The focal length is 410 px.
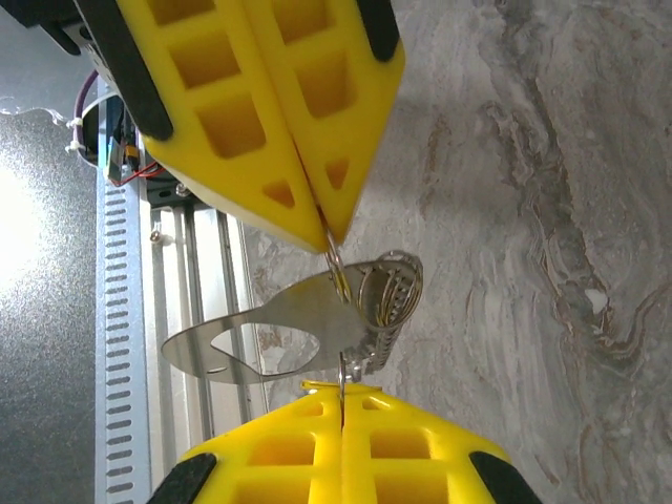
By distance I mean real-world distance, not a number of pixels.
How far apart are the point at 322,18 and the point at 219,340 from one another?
0.301 meters

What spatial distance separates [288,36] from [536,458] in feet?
1.117

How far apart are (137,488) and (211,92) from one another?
1.064 ft

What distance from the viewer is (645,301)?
1.155ft

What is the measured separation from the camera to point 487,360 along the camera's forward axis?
33.2cm

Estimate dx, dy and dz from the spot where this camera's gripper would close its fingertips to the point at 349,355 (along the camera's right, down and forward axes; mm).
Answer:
(2, -6, 24)

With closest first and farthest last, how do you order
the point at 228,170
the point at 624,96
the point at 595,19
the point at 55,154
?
the point at 228,170, the point at 55,154, the point at 624,96, the point at 595,19

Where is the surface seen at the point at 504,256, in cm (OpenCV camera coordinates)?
(15.0, 0.4, 36.7)

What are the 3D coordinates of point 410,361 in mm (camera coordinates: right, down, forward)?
(59, 88, 331)

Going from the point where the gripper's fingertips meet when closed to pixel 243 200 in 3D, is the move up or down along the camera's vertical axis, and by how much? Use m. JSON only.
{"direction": "up", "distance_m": 0.045}

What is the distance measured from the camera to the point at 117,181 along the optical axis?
0.377 metres

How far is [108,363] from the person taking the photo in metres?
0.328

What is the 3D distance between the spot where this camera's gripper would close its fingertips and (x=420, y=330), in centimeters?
25.9

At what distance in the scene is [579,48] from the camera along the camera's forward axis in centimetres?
46.4

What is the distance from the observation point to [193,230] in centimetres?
37.4

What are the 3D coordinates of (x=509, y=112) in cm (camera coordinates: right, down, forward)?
(18.1, -14.7, 42.8)

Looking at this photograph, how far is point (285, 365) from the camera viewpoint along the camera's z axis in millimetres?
328

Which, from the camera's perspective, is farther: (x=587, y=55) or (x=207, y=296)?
(x=587, y=55)

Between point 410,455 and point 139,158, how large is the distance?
407mm

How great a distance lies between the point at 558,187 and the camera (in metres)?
0.394

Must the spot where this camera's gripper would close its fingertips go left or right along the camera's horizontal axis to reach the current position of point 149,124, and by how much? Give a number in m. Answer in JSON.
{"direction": "left", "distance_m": 0.034}

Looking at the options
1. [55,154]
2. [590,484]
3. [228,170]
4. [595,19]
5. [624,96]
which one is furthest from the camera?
[595,19]

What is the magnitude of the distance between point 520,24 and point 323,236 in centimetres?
52.4

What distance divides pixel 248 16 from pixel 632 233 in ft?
1.385

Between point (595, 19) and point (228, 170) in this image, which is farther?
point (595, 19)

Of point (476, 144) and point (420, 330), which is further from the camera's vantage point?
point (476, 144)

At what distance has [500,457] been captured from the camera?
0.206 feet
